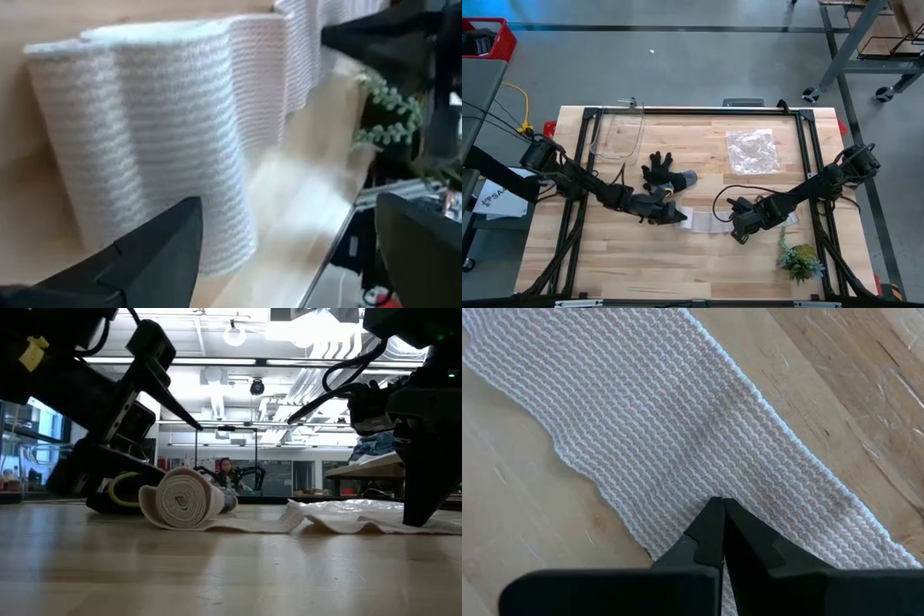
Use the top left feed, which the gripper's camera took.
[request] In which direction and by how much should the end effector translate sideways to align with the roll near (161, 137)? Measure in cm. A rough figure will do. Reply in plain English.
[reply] It comes to 4 centimeters left.
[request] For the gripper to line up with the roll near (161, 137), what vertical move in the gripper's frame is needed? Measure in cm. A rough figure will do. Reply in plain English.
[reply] A correction of 2 centimeters up.
